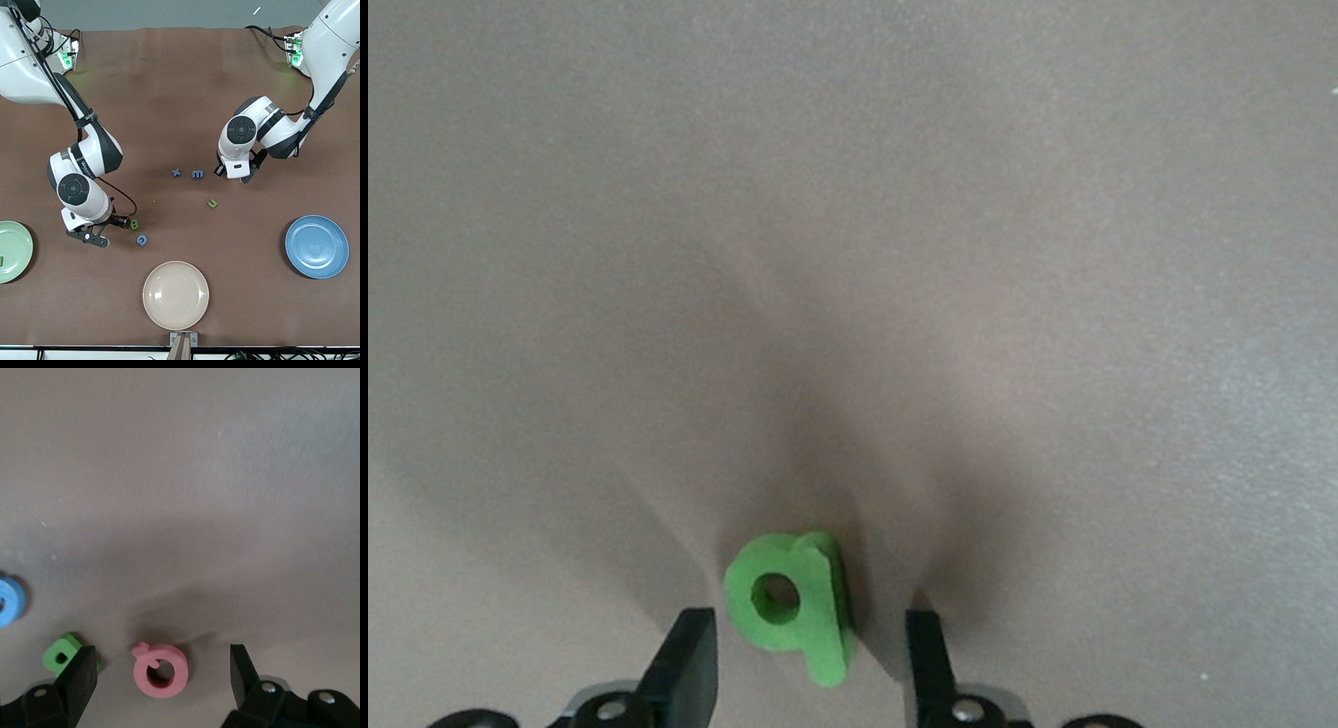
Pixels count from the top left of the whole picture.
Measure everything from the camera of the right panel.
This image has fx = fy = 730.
Left/right offset of the green letter at pixel (792, 602) with respect to the end effector? [centimetres]
0.2 centimeters to the left
Please tell me how far I should go up or down in the gripper's own frame to center on the green letter at pixel (792, 602). [centimetres]
2.1 centimeters up
